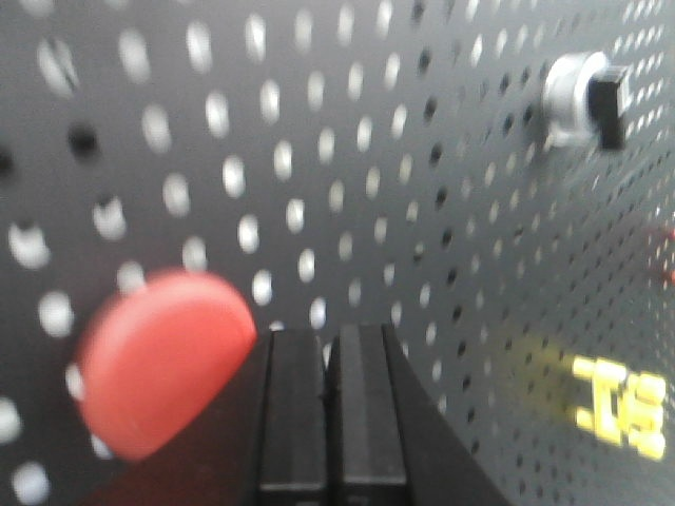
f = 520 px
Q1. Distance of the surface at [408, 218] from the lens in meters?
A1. ~0.173 m

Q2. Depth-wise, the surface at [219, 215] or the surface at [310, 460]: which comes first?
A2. the surface at [310, 460]

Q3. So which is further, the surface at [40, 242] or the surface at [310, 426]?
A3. the surface at [40, 242]

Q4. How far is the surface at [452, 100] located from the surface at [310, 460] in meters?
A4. ~0.141 m

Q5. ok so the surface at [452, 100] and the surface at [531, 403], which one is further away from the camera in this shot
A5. the surface at [531, 403]

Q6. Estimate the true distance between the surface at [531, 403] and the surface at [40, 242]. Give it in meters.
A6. ~0.220 m

